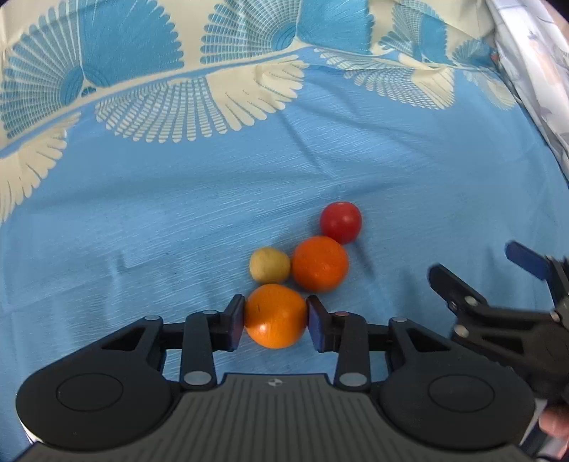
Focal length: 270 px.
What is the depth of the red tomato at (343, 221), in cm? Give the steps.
Physical size ≈ 2.9 cm
Endpoints: (321, 211), (360, 230)
Size in pixels = √((360 - 321)² + (230 - 211)²) = 43 px
Depth = focal length · physical size / size in pixels = 270 · 2.9 / 43 = 18.2 cm
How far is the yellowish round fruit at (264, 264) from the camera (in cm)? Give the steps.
Physical size ≈ 2.7 cm
Endpoints: (248, 266), (290, 263)
Size in pixels = √((290 - 248)² + (266 - 263)²) = 42 px
Depth = focal length · physical size / size in pixels = 270 · 2.7 / 42 = 17.4 cm
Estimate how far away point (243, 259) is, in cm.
17.2
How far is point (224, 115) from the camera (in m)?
0.233
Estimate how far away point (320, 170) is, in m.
0.209
